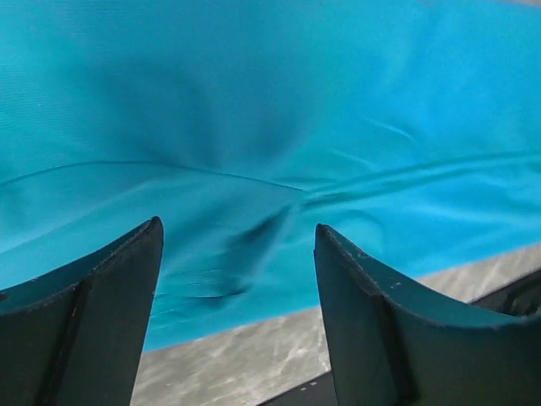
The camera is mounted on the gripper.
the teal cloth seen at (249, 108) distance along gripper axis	6.9 cm.
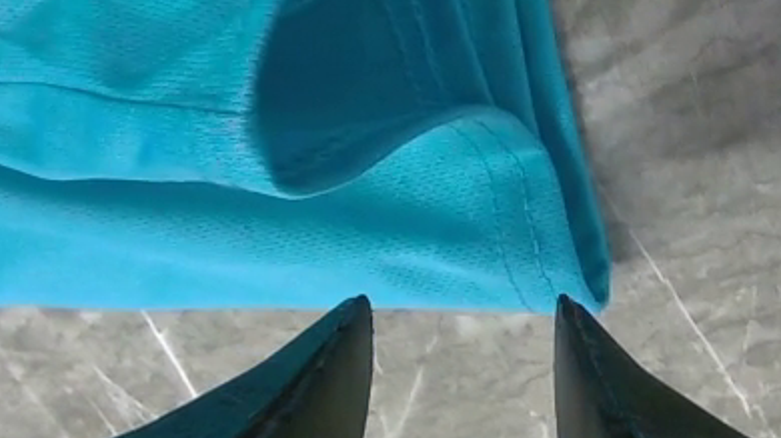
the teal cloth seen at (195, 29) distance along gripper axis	2.6 cm.
